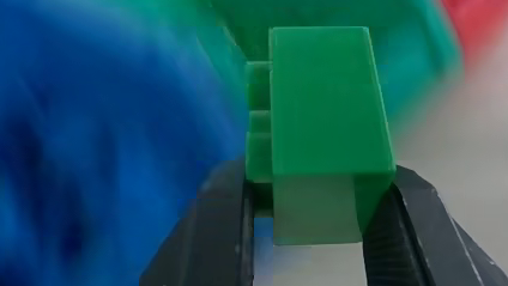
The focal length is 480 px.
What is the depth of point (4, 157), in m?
0.200
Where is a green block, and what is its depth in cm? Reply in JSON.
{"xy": [319, 131], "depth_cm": 7.9}
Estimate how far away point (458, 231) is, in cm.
6.8
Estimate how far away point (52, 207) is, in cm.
18.0
